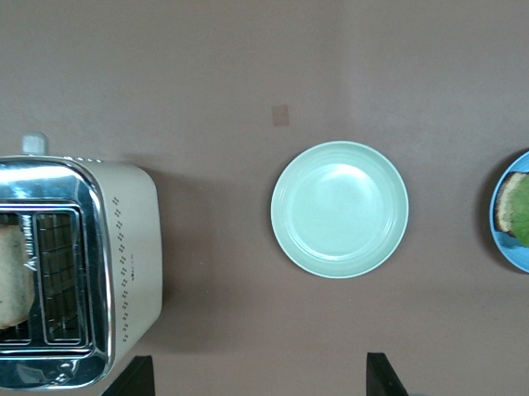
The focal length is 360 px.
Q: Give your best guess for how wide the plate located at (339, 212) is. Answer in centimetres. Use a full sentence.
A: The breadth of the plate located at (339, 212) is about 20.0 cm.
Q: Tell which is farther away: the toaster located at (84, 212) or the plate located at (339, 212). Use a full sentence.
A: Of the toaster located at (84, 212) and the plate located at (339, 212), the one with the larger depth is the plate.
